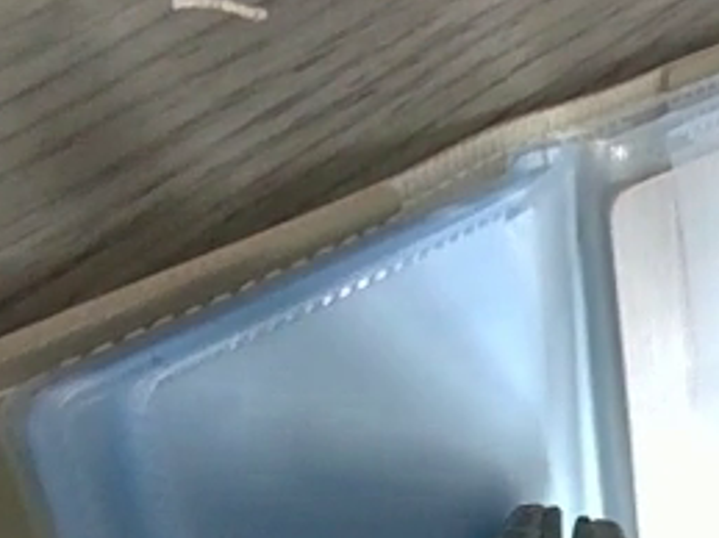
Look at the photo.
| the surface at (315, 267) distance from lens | 13.0 cm |
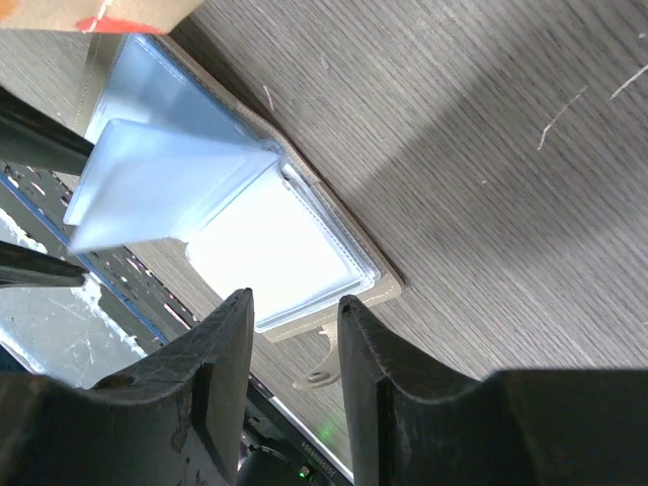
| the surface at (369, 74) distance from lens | 14.2 cm |
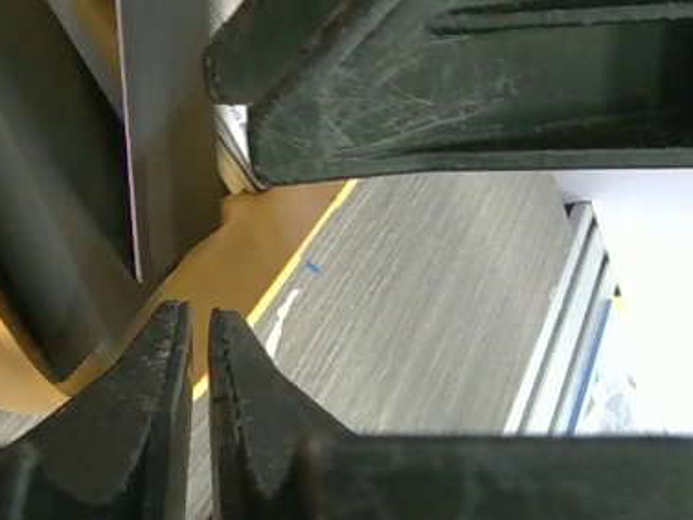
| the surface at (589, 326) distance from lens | 54.2 cm |
